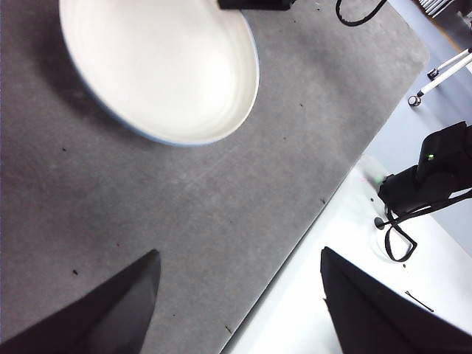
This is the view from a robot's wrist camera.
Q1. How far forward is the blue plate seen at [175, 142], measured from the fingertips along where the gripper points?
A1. about 249 mm

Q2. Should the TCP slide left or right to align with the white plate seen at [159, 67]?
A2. left

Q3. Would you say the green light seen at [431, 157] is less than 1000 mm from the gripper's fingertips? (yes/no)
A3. yes

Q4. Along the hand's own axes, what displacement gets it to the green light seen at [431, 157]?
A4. 264 mm to the right, 68 mm down, 347 mm forward

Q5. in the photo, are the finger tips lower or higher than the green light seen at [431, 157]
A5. lower

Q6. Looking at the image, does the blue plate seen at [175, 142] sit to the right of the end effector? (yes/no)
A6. no

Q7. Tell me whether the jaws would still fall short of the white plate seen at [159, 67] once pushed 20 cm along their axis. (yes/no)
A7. yes

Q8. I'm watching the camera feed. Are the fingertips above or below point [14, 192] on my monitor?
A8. below

